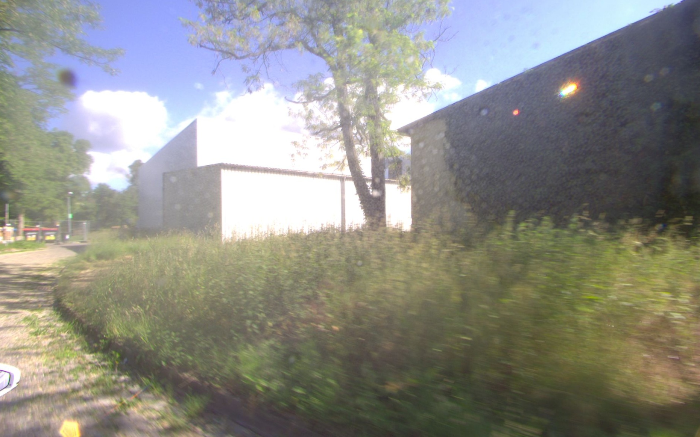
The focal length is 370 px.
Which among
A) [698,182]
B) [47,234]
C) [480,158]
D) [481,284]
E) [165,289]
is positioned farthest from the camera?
[47,234]

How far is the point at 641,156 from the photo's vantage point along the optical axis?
7823mm

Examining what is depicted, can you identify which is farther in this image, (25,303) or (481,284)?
(25,303)

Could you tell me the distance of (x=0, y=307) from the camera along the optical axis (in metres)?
7.13

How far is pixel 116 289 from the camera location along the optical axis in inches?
254

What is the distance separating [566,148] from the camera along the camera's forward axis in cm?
894

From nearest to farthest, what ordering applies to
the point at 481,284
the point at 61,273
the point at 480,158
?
the point at 481,284 < the point at 480,158 < the point at 61,273

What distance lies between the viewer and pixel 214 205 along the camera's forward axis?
19.8 metres

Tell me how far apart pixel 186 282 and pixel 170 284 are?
36cm

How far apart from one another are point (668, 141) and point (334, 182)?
17.2 meters

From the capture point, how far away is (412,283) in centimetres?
415

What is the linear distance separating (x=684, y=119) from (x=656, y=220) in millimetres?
1908

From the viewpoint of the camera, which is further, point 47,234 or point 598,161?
point 47,234

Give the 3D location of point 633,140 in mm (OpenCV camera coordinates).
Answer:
(6029, -1587, 7925)

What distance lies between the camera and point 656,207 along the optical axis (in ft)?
24.5

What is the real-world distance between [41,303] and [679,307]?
1053 cm

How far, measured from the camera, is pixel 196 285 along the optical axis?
499 cm

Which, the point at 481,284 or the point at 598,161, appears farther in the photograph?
the point at 598,161

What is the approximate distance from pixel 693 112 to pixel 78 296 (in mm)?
11815

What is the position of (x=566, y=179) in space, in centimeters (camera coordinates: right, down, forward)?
(511, -88, 879)

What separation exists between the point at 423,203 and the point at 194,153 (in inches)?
1657

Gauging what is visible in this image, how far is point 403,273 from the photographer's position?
3921mm

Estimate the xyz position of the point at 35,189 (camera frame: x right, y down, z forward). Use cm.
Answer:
(-2803, -246, 3276)
